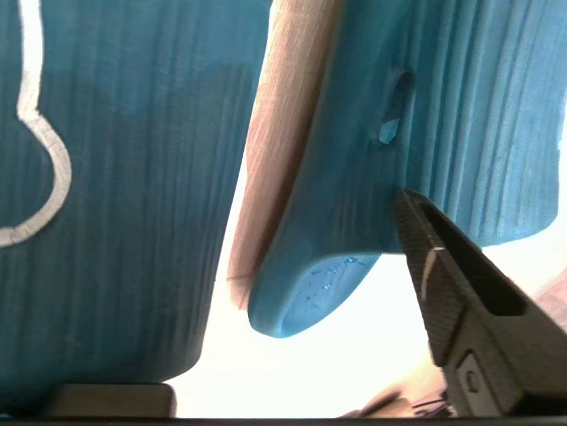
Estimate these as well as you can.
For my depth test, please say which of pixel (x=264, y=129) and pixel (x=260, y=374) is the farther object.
pixel (x=260, y=374)
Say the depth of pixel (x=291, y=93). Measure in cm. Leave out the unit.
12.4
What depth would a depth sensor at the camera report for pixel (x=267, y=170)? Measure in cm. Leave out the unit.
13.9
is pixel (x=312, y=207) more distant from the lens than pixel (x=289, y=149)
no
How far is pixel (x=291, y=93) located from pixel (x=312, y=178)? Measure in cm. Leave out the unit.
3.6
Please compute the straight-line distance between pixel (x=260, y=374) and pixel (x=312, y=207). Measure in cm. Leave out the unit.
18.3
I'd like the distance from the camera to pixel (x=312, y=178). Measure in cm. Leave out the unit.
10.4
